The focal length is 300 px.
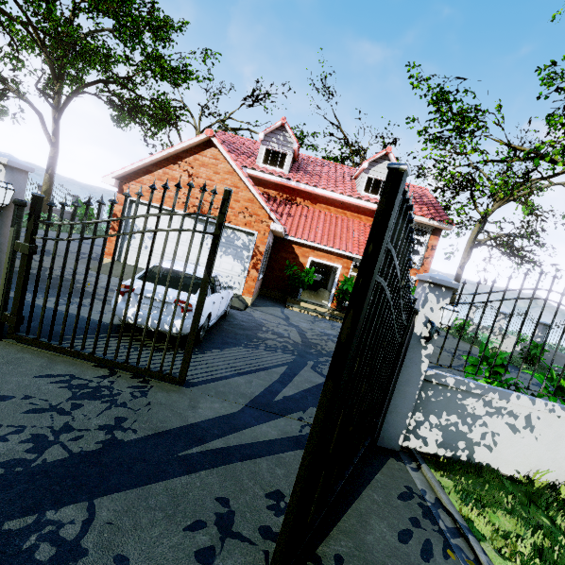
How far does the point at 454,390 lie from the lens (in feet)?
14.5

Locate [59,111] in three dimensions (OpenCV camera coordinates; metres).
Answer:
(-13.73, -10.49, 18.77)

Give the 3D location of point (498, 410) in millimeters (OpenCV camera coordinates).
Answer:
(3191, 1888, 4435)

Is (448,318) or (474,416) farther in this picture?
(474,416)

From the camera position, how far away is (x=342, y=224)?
16999 millimetres

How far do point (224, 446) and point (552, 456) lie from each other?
487cm

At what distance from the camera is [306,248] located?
15.6 metres

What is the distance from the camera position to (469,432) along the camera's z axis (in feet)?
14.7

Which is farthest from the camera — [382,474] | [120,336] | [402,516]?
[120,336]

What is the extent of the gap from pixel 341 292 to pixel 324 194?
582 cm

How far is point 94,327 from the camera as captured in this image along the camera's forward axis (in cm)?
579

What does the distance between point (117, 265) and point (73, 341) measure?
794cm

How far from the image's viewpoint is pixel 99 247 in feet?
56.5

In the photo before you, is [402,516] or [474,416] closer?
[402,516]

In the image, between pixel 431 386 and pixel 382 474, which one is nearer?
pixel 382 474

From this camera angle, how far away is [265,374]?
5.78m

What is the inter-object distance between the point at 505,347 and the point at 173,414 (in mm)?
22759

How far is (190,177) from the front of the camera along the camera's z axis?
456 inches

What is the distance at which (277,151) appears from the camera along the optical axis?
1747 centimetres

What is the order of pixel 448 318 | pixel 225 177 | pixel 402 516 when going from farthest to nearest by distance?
pixel 225 177
pixel 448 318
pixel 402 516

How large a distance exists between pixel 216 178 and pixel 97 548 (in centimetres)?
1120

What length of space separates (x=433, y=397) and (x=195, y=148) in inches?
441

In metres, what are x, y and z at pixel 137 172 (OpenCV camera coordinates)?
(-5.52, -4.20, 11.59)
